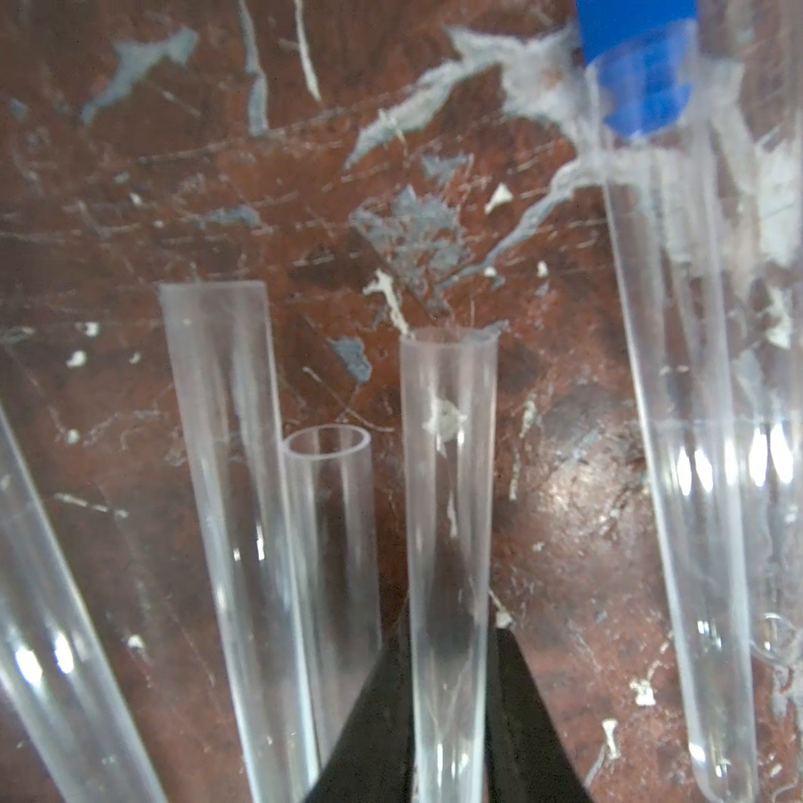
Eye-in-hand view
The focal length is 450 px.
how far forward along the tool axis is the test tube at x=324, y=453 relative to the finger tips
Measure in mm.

Close to 11 mm.

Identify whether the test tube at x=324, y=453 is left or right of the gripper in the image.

The answer is left.

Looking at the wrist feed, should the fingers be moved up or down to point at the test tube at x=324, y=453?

Direction: up.

